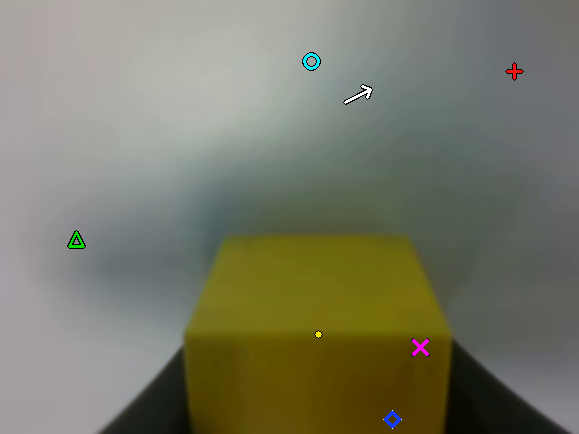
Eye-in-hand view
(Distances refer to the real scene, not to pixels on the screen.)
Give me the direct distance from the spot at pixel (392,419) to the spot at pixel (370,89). roughly 6.0 cm
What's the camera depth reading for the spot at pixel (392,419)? roughly 9.3 cm
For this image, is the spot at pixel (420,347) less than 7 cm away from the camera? no
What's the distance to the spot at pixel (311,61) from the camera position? roughly 10.5 cm
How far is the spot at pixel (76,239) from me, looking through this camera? roughly 12.5 cm
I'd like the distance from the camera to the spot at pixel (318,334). roughly 8.9 cm
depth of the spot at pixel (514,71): roughly 10.2 cm
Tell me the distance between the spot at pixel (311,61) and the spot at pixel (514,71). roughly 3.8 cm
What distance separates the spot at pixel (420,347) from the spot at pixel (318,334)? roughly 1.7 cm
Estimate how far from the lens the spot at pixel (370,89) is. roughly 10.6 cm
